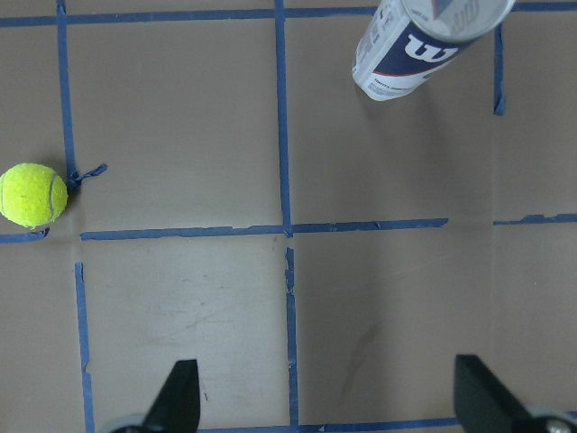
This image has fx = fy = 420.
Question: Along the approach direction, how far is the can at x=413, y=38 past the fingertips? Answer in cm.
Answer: 14.1 cm

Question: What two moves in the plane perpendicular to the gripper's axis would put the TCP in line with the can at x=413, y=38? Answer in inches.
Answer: Right by 2.8 in and up by 6.5 in

